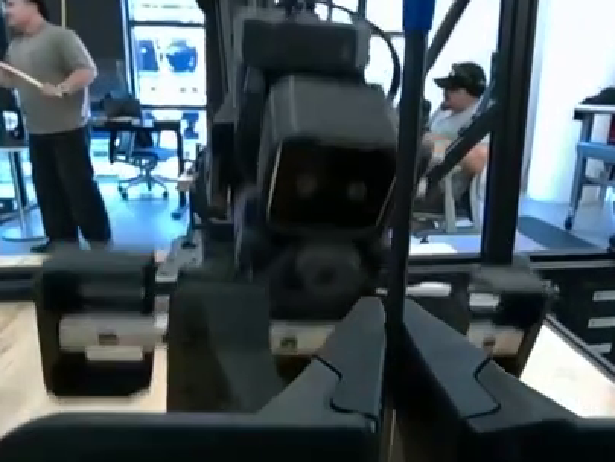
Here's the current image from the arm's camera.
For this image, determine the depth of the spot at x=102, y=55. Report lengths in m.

about 4.307 meters

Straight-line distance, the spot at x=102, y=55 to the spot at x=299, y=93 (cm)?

about 470.2 centimeters

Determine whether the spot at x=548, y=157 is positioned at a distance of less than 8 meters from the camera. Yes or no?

yes

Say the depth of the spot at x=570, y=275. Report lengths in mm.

about 655 millimeters

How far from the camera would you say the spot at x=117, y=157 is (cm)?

about 448.9 centimeters

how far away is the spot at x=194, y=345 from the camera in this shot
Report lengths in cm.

about 15.4 centimeters

